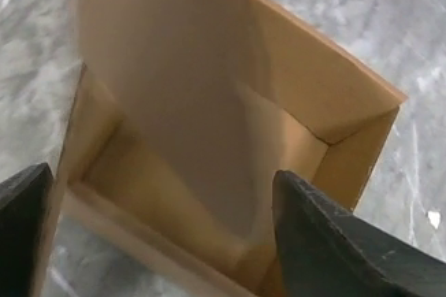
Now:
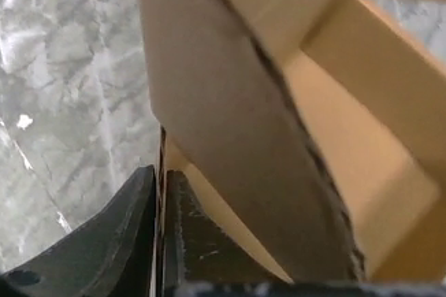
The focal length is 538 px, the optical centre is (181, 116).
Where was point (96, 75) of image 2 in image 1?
[44, 88]
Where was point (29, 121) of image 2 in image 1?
out of view
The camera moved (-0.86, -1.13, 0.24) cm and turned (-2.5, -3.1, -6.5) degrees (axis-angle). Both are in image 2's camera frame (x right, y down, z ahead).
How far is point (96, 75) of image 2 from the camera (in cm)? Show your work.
Same point in image 1: (44, 88)
Lens distortion: small
Without the rotation = (44, 88) rotated by (2.5, 3.1, 6.5) degrees = (79, 51)
Parallax in y = 51 - 75 = -24 px
Pixels from centre = 51 - 116 = -65 px
Depth = (focal length * move down - pixels from centre * move ahead) / parallax = (538 * (-1.13) - (-65) * 0.24) / (-24) = (-607.94 - (-15.6)) / (-24) = -592.34 / (-24) = 24.7 cm
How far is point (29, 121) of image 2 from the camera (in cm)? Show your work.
Same point in image 1: out of view, so can't triangulate
Estimated depth ~ 23.8 cm
